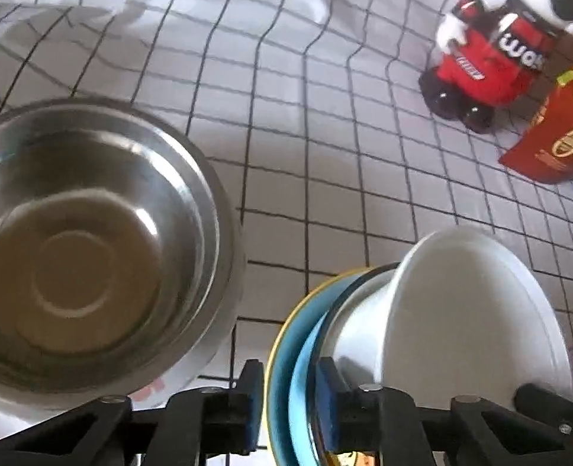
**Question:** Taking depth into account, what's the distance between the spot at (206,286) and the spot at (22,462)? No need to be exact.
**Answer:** about 6 inches

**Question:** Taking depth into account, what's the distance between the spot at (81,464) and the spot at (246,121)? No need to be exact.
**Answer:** about 12 inches

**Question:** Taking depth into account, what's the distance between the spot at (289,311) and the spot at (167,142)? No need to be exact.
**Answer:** about 5 inches

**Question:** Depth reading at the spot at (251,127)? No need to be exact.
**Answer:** about 14 inches

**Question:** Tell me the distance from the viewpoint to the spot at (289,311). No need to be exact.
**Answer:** about 11 inches

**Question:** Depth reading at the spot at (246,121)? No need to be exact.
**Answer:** about 14 inches

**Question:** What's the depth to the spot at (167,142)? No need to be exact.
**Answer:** about 9 inches

